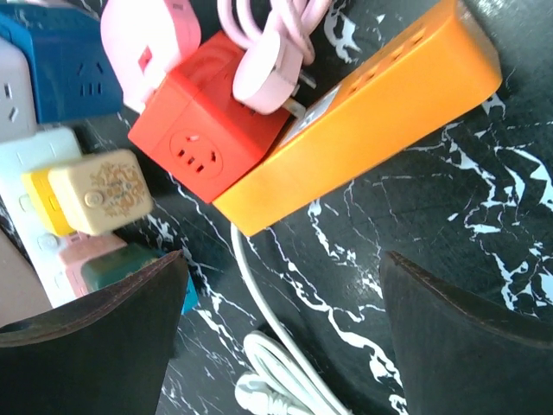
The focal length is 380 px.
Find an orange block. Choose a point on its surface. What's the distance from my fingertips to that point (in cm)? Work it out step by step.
Where the fingertips would meet: pixel (282, 259), depth ≈ 14.9 cm
Orange block: pixel (199, 133), depth ≈ 18.9 cm
Ahead = object depth − fingertip depth = 18.9 − 14.9 = 4.0 cm
Right of the fingertips ≈ -4.3 cm
Down from the fingertips ≈ -5.8 cm
Distance = √(ahead² + right² + down²) = √(4.0² + (-4.3)² + (-5.8)²) = 8.3 cm
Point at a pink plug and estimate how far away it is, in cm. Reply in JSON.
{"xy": [150, 29], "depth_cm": 19.0}
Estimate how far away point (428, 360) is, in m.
0.098
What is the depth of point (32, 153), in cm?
35.2
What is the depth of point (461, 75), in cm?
13.2
